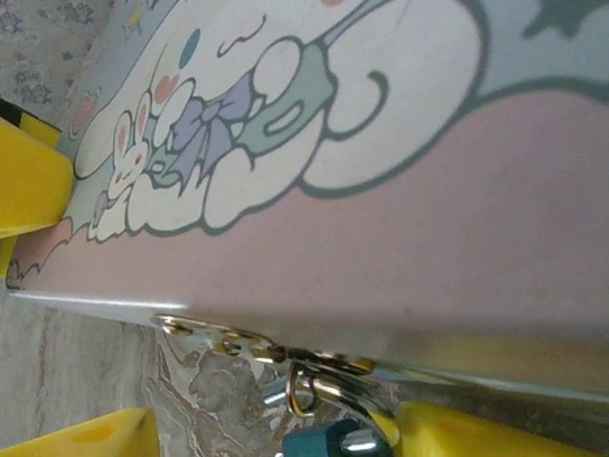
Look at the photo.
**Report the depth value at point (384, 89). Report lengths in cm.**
4.5 cm

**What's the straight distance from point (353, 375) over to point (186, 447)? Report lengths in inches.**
4.4 in

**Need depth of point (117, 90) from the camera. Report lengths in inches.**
4.5 in

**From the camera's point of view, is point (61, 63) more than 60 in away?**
no

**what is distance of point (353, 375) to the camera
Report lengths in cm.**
7.9 cm

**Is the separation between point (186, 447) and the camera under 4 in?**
no

